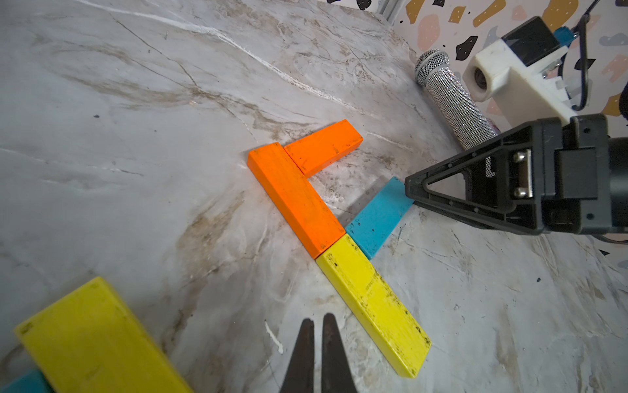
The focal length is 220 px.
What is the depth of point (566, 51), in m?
0.155
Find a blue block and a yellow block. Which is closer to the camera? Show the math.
Blue block: pixel (371, 227), depth ≈ 17.6 cm
Yellow block: pixel (393, 329), depth ≈ 14.3 cm
Comparison: 14.3 < 17.6
Closer: yellow block
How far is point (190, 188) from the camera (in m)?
0.152
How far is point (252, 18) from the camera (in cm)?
28.5
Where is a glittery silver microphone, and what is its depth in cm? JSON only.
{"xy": [435, 77], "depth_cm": 34.6}
